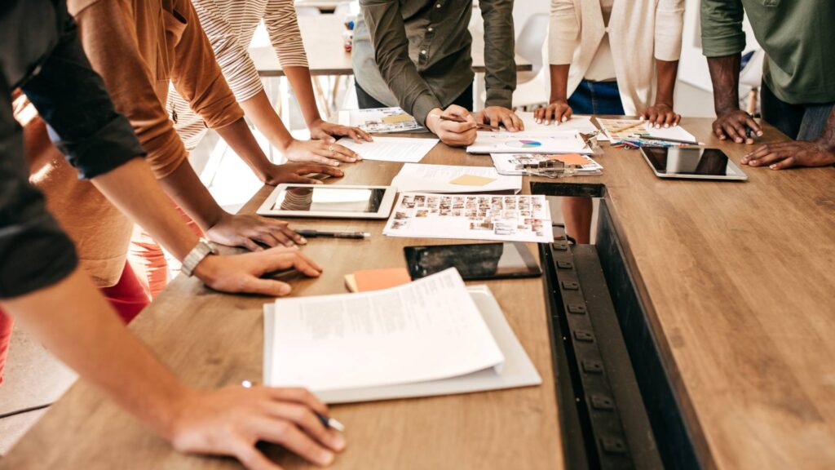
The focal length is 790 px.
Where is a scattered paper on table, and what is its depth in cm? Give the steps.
Location: (382, 336)
Edges: (273, 346), (487, 326)
Size in the image = √((487 - 273)² + (346 - 326)²) = 215 px
Actual size ≈ 24.8 cm
Distance = focal length × actual size / size in the image = 790 × 24.8 / 215 = 91.1 cm
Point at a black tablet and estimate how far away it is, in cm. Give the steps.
Location: (474, 260)
Edges: (407, 259), (535, 262)
Size in the image = √((535 - 407)² + (262 - 259)²) = 128 px
Actual size ≈ 18.2 cm
Distance = focal length × actual size / size in the image = 790 × 18.2 / 128 = 112.3 cm
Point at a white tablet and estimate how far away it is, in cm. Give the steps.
Location: (329, 201)
Edges: (262, 204), (393, 201)
Size in the image = √((393 - 262)² + (204 - 201)²) = 131 px
Actual size ≈ 22.5 cm
Distance = focal length × actual size / size in the image = 790 × 22.5 / 131 = 135.7 cm
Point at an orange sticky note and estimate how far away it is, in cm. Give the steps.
Location: (381, 278)
Edges: (355, 281), (408, 275)
Size in the image = √((408 - 355)² + (281 - 275)²) = 53 px
Actual size ≈ 7.1 cm
Distance = focal length × actual size / size in the image = 790 × 7.1 / 53 = 105.8 cm
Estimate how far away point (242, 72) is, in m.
1.60
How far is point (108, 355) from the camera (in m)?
0.75
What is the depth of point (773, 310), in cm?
99.6
